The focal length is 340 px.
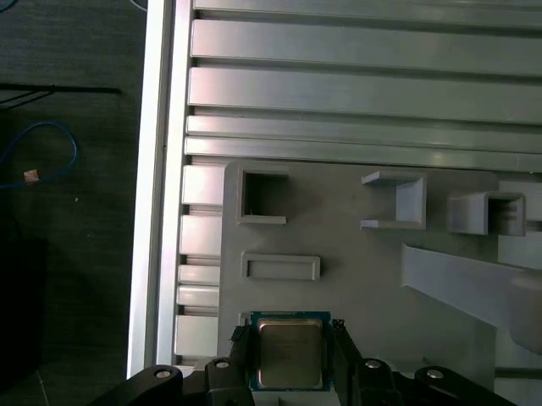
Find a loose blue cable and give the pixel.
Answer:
[74, 150]

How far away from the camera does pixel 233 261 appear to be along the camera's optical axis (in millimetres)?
257

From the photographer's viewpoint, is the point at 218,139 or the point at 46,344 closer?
the point at 218,139

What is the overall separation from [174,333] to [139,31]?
117.3cm

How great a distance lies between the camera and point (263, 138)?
269 millimetres

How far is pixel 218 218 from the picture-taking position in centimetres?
26.5

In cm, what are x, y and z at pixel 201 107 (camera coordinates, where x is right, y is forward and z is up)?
(-5.6, 27.0, 8.1)

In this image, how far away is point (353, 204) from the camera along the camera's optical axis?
0.855ft

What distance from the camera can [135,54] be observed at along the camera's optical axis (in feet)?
3.698

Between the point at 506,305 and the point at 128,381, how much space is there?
0.515 ft

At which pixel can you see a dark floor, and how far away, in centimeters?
[77,280], 109.4 centimeters

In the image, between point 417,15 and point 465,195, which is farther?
point 417,15

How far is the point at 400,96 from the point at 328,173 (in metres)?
0.088

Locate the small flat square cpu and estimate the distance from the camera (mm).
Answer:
(290,350), 147 mm

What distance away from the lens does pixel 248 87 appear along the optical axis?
0.881 feet

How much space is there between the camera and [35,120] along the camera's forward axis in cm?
111.8

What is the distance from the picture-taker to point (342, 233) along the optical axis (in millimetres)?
260

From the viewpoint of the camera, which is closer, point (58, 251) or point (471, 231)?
point (471, 231)

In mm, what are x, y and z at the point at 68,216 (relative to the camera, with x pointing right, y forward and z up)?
(-676, 1104, -32)

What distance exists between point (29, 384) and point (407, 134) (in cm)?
137.7
